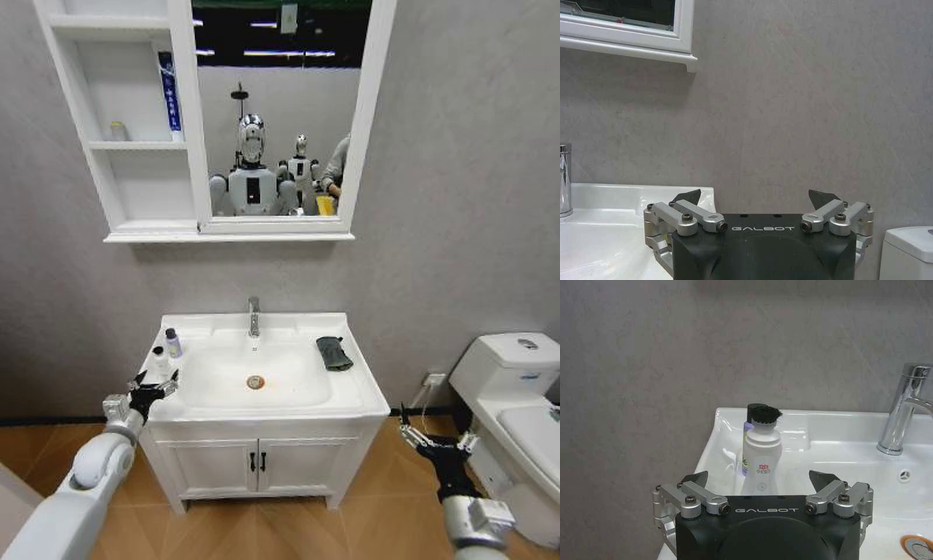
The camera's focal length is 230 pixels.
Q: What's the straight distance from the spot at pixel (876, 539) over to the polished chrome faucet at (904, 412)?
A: 25.8 centimetres.
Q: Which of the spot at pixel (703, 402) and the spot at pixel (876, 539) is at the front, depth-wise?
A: The spot at pixel (876, 539).
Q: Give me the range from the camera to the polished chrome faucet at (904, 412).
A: 46.8 centimetres.
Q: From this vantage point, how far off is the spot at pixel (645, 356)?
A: 52.0 centimetres.
